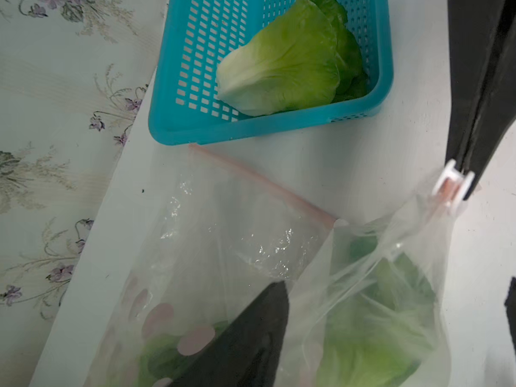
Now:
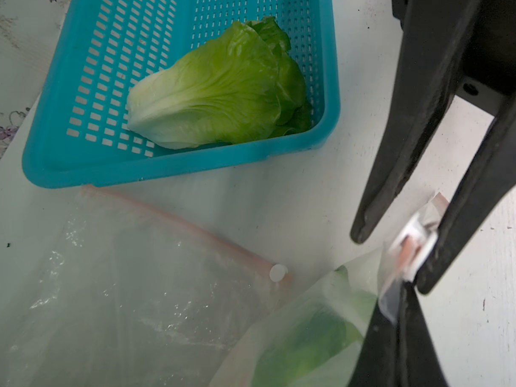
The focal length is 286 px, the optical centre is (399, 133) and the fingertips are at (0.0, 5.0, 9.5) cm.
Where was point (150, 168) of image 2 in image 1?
[237, 130]
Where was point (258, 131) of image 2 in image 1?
[321, 99]
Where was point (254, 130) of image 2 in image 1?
[317, 97]
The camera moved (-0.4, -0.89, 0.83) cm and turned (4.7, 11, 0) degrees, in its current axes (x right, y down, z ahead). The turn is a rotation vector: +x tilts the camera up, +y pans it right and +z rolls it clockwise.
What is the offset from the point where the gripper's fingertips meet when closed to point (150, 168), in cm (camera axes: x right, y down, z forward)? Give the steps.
Match in image 1: (237, 130)
Lens distortion: small, but non-square pixels can throw off triangulation
Estimated depth ≈ 23.1 cm
Right of the camera ≈ -20.2 cm
Down from the camera ≈ 2.7 cm
Offset = (right, down, depth) - fingertips = (-20.2, 2.7, 23.1) - (0.0, 5.0, 9.5) = (-20.2, -2.3, 13.6) cm
Between the fingers? no
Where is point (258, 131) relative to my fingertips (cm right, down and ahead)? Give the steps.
Match in image 1: (321, 99)
Lens distortion: small, but non-square pixels can throw off triangulation
Estimated depth ≈ 27.8 cm
Right of the camera = (x - centre x) × depth / focal length = (258 - 399) × 27.8 / 286 = -13.7 cm
Down from the camera = (y - centre y) × depth / focal length = (131 - 133) × 27.8 / 286 = -0.2 cm
Offset = (right, down, depth) - fingertips = (-13.7, -0.2, 27.8) - (0.0, 5.0, 9.5) = (-13.7, -5.2, 18.3) cm
Between the fingers? no
